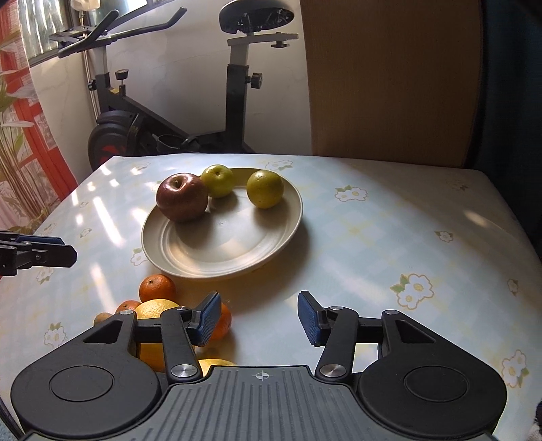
**Question:** whether the bench at (x=390, y=237) is farther from the viewer than the spot at pixel (x=135, y=80)
**Answer:** Nope.

**Question:** depth from camera for the spot at pixel (x=386, y=246)
I need it in cm.
**Answer:** 25.6 cm.

**Question:** Does the gap between the lens and the spot at pixel (x=427, y=86) exceed 20 cm?
**Answer:** Yep.

**Question:** The spot at pixel (x=215, y=103) is how far from the camera in cm?
**Answer:** 102.1 cm.

**Question:** Guess how far the spot at pixel (x=242, y=304) is from the lens. I need it in cm.
**Answer:** 23.6 cm.

**Question:** How much distance separates the camera from the spot at pixel (x=352, y=227) in cm?
**Answer:** 28.6 cm.

